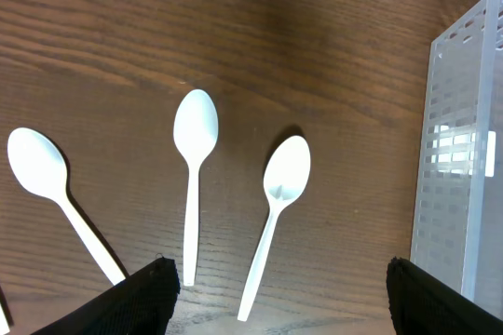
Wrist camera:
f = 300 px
Would lining up on the white basket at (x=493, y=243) mean heading right? yes
how far sideways is the spoon at (x=35, y=157) from the tool tip
Answer in a sentence. For the fingers to line up with the spoon at (x=35, y=157), the hand should shift 0.199 meters to the left.
In which direction and by how much should the end effector translate sideways to align with the white handle at (x=91, y=241)? Answer in a sentence. The TCP must translate sideways to align with the white handle at (x=91, y=241), by 0.155 meters to the left.
What is the depth gap between the gripper fingertips and the spoon at (x=35, y=157), along the approach direction only? Answer in a sentence. The forward offset of the spoon at (x=35, y=157) from the gripper's fingertips along the gripper's pointing direction is 0.153 meters.
